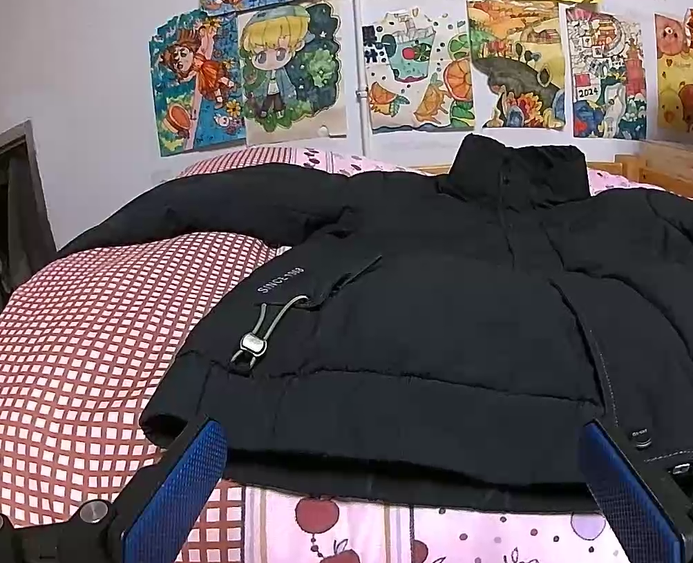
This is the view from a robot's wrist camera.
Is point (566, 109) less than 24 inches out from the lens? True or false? false
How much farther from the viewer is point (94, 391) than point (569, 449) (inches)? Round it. 3 inches
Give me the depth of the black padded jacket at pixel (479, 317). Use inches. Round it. 10 inches
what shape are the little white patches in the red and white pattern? small squares
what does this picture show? a black padded jacket is laid out on a bed with red-and-white checked and pink bedding, with colorful drawings on the wall behind and two gripper fingers in front.
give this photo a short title black jacket spread on a bed
